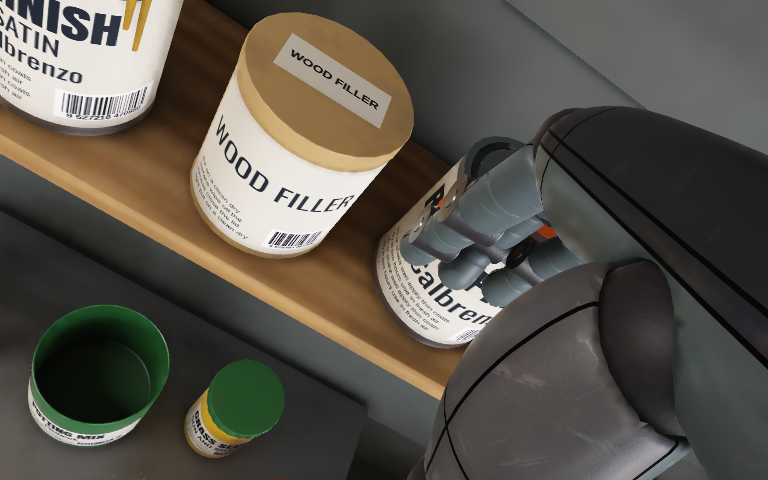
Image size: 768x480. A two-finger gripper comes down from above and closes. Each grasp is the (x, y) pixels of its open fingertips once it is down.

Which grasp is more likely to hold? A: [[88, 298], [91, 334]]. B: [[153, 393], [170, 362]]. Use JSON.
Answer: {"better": "A", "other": "finger_hits_object"}

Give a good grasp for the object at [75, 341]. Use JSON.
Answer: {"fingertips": [[10, 361], [56, 368]]}

